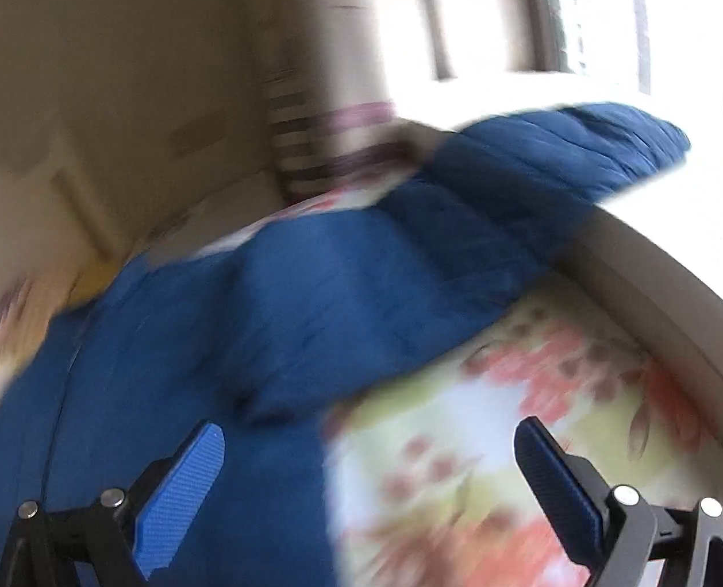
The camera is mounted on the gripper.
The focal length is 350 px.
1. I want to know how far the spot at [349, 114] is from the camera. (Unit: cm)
37.6 cm
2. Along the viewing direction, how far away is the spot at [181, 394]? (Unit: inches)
8.7 in
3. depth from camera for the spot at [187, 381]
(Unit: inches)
9.1 in
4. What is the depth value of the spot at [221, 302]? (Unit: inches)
11.3 in
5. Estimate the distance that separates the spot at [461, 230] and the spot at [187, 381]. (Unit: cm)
22.3 cm
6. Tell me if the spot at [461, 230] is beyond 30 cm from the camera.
no
